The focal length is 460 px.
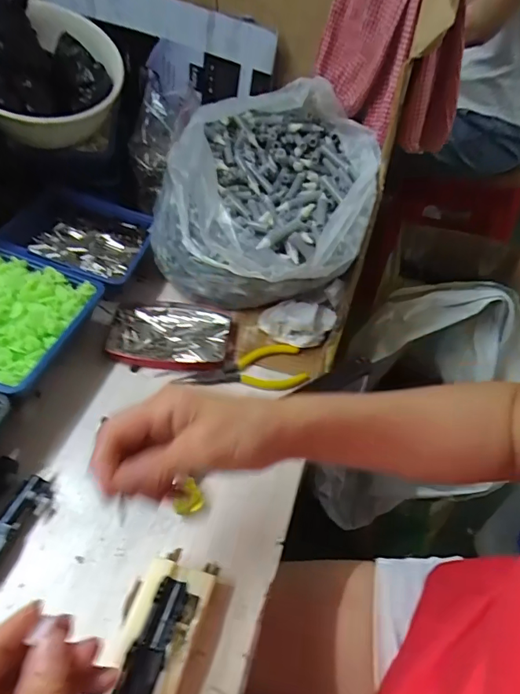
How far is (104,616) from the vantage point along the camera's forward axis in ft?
1.03

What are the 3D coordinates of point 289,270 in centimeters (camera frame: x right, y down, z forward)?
(2.7, -6.9, 41.7)

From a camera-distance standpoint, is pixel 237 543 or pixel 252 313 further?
pixel 252 313

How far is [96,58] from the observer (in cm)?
51.6

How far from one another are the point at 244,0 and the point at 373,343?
448 mm

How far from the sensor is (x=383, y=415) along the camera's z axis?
304 millimetres

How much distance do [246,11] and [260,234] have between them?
0.34 meters

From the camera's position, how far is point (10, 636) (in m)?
0.20

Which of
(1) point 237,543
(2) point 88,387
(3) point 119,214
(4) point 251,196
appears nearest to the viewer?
(1) point 237,543

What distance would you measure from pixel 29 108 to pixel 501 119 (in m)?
0.96

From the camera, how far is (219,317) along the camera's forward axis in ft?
1.64

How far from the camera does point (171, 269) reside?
1.640 feet

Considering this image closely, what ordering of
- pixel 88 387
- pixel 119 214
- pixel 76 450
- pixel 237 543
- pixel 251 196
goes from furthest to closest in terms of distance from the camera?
pixel 119 214 > pixel 251 196 > pixel 88 387 > pixel 76 450 > pixel 237 543

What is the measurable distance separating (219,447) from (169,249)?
0.29m

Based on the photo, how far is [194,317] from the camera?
1.640 feet

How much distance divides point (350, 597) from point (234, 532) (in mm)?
150

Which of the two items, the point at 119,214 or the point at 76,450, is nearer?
the point at 76,450

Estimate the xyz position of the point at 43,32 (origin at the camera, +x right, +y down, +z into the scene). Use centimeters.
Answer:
(-22.8, -33.2, 48.9)

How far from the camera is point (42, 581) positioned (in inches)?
12.87

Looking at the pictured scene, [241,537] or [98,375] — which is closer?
[241,537]

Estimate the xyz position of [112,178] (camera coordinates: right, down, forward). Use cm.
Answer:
(-17.1, -19.5, 53.7)

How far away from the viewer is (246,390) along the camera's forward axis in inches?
17.63
